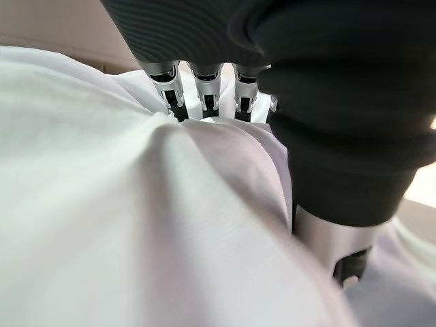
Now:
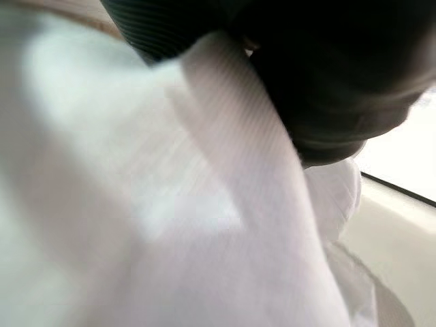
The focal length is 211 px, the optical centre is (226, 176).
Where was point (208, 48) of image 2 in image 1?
moved
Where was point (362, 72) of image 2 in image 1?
moved
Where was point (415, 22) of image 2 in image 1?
on the gripper
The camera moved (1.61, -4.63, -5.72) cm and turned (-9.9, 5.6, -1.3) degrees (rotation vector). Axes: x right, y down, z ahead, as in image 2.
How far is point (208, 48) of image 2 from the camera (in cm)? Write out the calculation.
Match in image 1: it moved, so can't triangulate
Estimated depth ≈ 4.2 cm
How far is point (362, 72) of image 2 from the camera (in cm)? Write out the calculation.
Match in image 1: it moved, so can't triangulate
Estimated depth ≈ 6.3 cm
